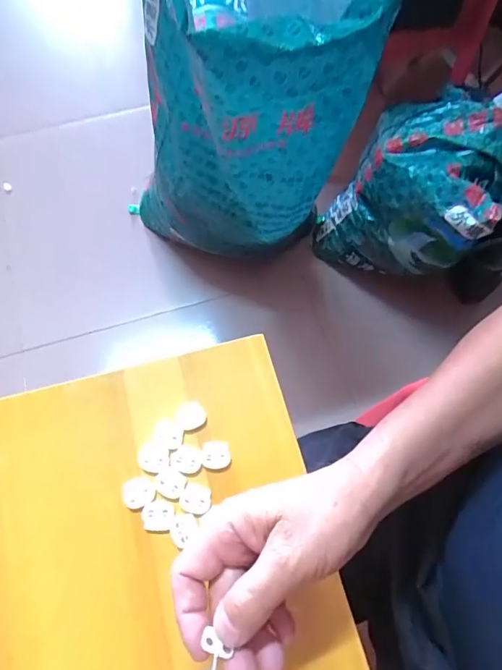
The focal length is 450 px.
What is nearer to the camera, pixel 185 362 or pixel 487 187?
pixel 185 362

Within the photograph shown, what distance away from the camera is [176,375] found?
0.370 metres

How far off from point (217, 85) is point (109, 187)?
72.7cm

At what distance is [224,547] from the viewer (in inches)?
10.42

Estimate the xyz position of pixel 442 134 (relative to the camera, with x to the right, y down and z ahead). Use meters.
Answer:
(0.323, -0.339, 0.764)

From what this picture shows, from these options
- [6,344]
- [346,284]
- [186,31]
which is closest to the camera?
[186,31]

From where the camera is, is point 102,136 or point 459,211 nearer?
point 459,211

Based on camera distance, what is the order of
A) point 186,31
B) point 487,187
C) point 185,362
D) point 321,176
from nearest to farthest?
point 185,362 → point 186,31 → point 321,176 → point 487,187

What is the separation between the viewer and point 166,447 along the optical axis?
1.146 feet

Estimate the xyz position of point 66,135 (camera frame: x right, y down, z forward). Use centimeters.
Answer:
(-46.3, -50.1, 113.7)

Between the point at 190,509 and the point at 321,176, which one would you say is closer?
the point at 190,509

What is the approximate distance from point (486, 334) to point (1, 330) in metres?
1.242

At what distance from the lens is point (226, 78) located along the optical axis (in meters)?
0.460

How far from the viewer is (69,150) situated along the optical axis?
1.118 m

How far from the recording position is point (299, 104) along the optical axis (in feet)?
1.752

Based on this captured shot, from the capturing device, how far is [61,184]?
3.642ft

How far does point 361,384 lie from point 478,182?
1.745ft

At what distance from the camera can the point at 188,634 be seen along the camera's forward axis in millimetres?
249

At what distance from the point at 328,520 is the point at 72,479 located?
20.6 centimetres

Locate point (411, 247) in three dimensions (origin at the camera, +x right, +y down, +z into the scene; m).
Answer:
(0.294, -0.159, 0.825)

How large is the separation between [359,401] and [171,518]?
81.6 cm

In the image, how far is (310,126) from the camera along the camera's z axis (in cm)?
57.2

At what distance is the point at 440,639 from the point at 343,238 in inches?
28.63
